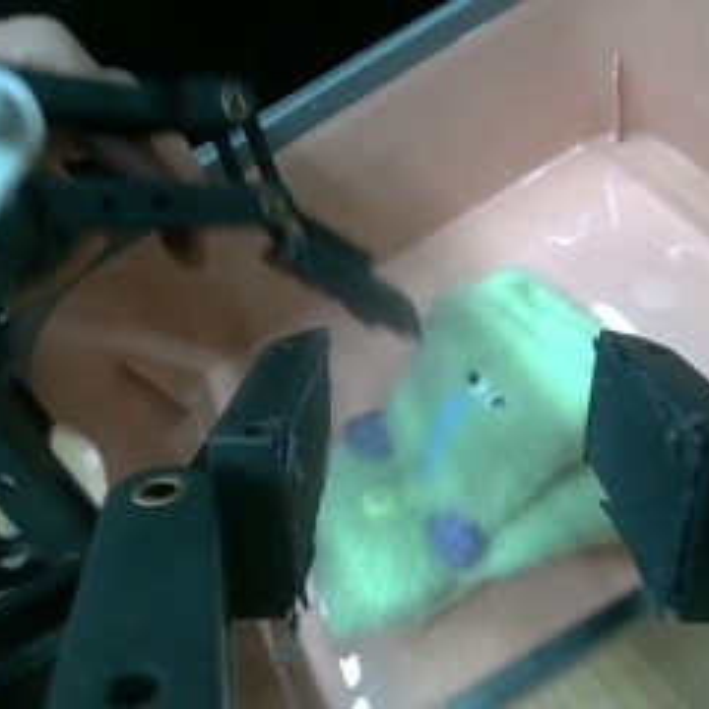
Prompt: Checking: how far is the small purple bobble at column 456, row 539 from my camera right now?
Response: approx. 17.7cm

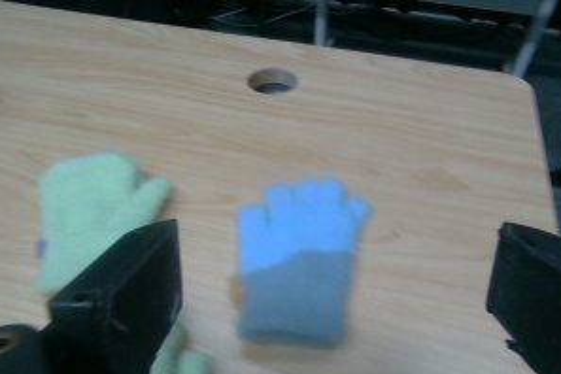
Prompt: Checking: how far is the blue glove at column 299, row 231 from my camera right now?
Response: approx. 26.4cm

